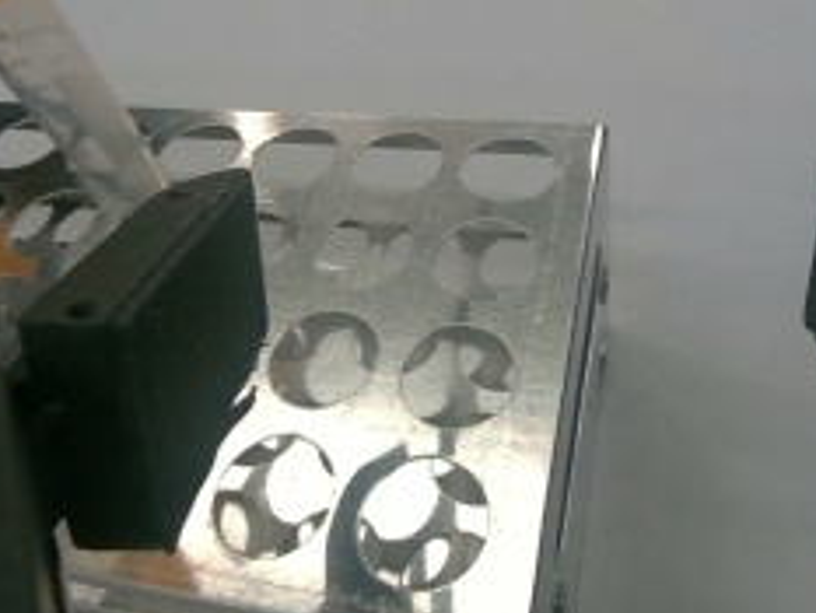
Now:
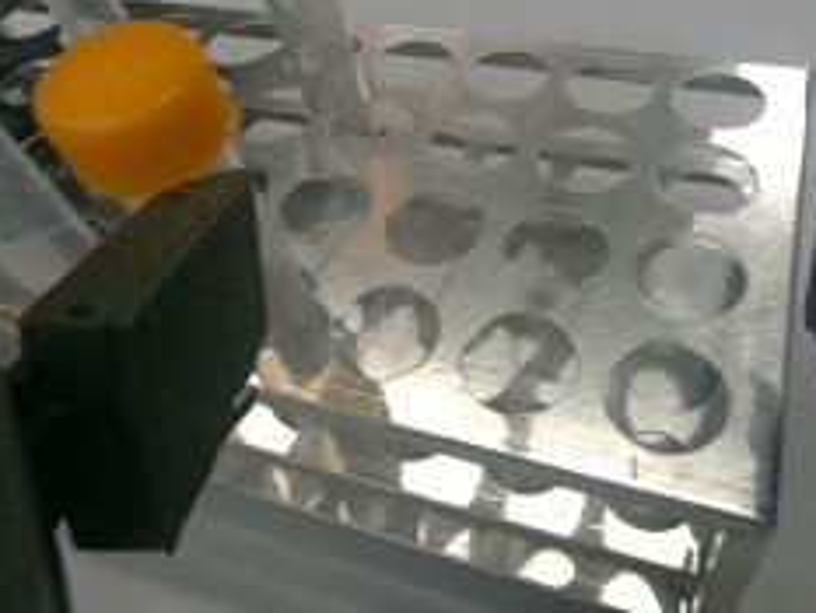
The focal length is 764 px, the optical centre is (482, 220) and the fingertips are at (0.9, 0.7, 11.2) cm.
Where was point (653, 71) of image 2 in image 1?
[442, 138]
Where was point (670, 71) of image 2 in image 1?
[460, 137]
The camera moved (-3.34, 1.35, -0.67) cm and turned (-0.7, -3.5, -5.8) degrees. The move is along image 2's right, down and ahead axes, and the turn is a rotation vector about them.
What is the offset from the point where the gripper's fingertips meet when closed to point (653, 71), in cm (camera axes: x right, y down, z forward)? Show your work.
Match in image 1: (442, 138)
Lens distortion: small
Corrected for the turn = (442, 138) rotated by (0.7, 3.5, 5.8) degrees = (498, 127)
Disparity in x = 498 − 653 = -155 px
Pixels from centre = 498 − 482 = 16 px
Depth = (focal length × move right − pixels from centre × move ahead) / disparity = (764 × (-3.34) − 16 × (-0.67)) / (-155) = (-2551.76 − (-10.72)) / (-155) = -2541.04 / (-155) = 16.4 cm
Right of the camera = (x − centre x) × depth / focal length = (653 − 482) × 16.4 / 764 = 3.7 cm
Down from the camera = (y − centre y) × depth / focal length = (71 − 220) × 16.4 / 764 = -3.2 cm
From the fingertips = (right, down, depth) − fingertips = (3.7, -3.2, 16.4) − (0.9, 0.7, 11.2) = (2.8, -3.9, 5.2) cm
Between the fingers? no
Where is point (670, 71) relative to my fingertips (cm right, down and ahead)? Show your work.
Match in image 1: (460, 137)
Lens distortion: small
Corrected for the turn = (460, 137) rotated by (0.7, 3.5, 5.8) degrees = (516, 128)
Disparity in x = 516 − 670 = -154 px
Pixels from centre = 516 − 482 = 34 px
Depth = (focal length × move right − pixels from centre × move ahead) / disparity = (764 × (-3.34) − 34 × (-0.67)) / (-154) = (-2551.76 − (-22.78)) / (-154) = -2528.98 / (-154) = 16.4 cm
Right of the camera = (x − centre x) × depth / focal length = (670 − 482) × 16.4 / 764 = 4.0 cm
Down from the camera = (y − centre y) × depth / focal length = (71 − 220) × 16.4 / 764 = -3.2 cm
From the fingertips = (right, down, depth) − fingertips = (4.0, -3.2, 16.4) − (0.9, 0.7, 11.2) = (3.1, -3.9, 5.2) cm
Between the fingers? no
